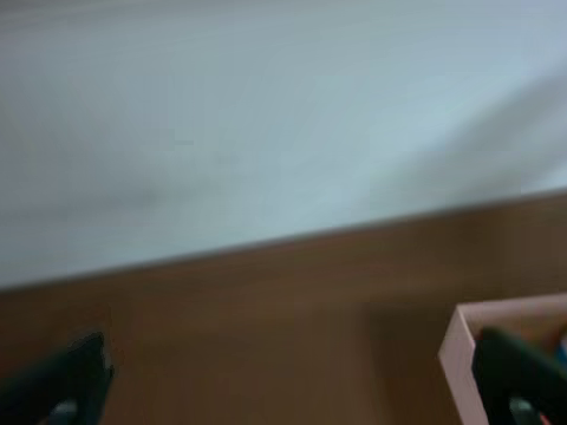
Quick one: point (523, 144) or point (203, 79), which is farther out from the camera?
point (523, 144)
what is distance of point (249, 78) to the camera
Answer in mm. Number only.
462
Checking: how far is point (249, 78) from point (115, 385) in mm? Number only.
413
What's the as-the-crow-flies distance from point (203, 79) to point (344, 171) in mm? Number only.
239
